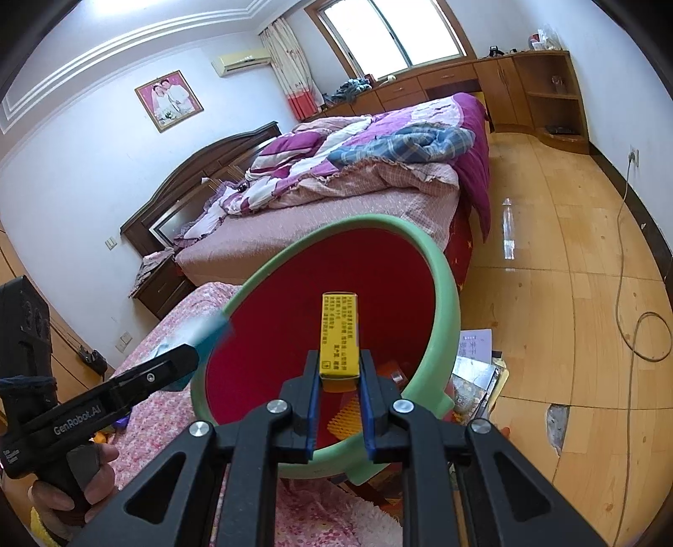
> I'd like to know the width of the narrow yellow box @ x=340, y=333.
17 millimeters
